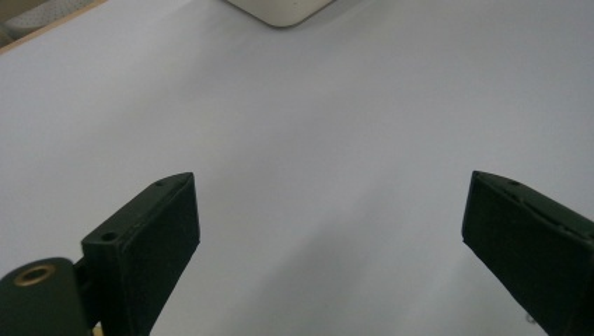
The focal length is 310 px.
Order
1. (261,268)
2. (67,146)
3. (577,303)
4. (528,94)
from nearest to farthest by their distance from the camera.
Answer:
1. (577,303)
2. (261,268)
3. (528,94)
4. (67,146)

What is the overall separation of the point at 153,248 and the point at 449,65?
0.21m

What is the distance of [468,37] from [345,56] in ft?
0.29

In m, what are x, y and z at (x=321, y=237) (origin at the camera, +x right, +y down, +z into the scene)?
(0.012, 0.034, 0.151)

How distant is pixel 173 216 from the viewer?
79 millimetres

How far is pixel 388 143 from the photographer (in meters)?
0.18

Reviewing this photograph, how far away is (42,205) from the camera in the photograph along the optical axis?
18.6 cm

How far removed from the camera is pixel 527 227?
72 mm

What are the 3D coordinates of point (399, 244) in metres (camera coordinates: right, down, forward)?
(0.049, 0.036, 0.144)

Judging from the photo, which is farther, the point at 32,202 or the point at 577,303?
the point at 32,202

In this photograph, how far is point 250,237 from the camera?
15.6 centimetres

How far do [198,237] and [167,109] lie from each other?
15.2 centimetres

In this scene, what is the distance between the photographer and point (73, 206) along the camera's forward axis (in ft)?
0.60

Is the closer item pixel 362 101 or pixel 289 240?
pixel 289 240

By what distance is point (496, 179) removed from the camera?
8.4 cm

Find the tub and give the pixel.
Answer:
(280, 7)

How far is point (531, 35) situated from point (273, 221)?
217 millimetres

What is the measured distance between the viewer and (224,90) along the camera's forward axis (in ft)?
0.73
